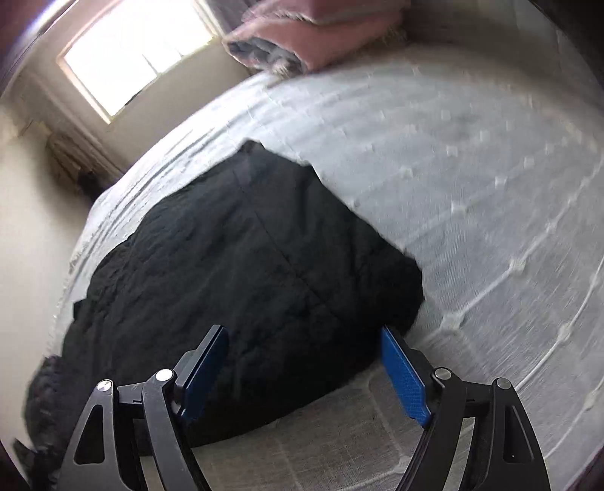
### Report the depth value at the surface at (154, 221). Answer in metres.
Approx. 0.288 metres

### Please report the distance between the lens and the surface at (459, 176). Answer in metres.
Approx. 0.176 metres

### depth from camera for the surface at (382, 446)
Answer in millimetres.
Approx. 102 millimetres

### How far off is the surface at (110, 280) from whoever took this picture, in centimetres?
Approx. 26.6 centimetres

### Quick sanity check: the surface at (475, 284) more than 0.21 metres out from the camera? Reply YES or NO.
NO

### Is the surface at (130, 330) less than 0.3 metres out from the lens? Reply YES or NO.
YES

